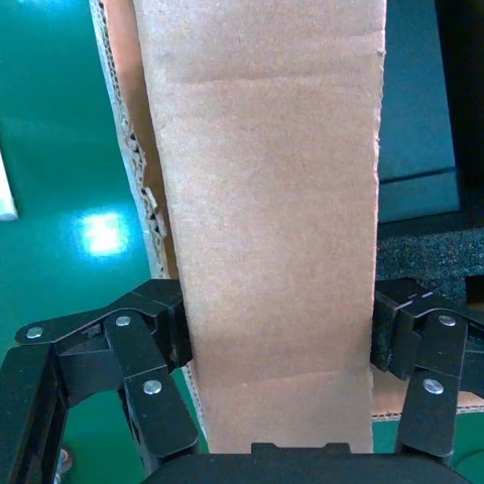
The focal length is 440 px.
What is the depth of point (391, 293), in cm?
13.6
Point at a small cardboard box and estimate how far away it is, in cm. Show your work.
Position in the image: (272, 222)
Edge pixels: (171, 226), (374, 226)
Apparent span = 374 − 171 = 203 px
Real span ≈ 5.4 cm
Distance = focal length × real span ÷ apparent span = 440 × 5.4 ÷ 203 = 11.7 cm
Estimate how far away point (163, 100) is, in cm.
10.4
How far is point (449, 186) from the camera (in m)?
0.432
